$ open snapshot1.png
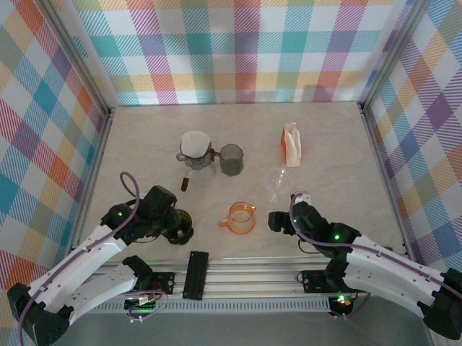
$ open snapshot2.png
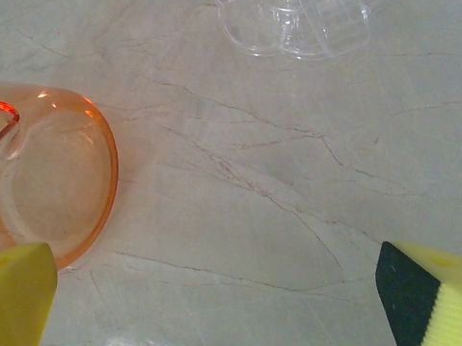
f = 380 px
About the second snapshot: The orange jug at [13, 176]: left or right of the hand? left
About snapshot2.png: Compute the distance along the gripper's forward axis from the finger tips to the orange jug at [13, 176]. approximately 12.9 centimetres
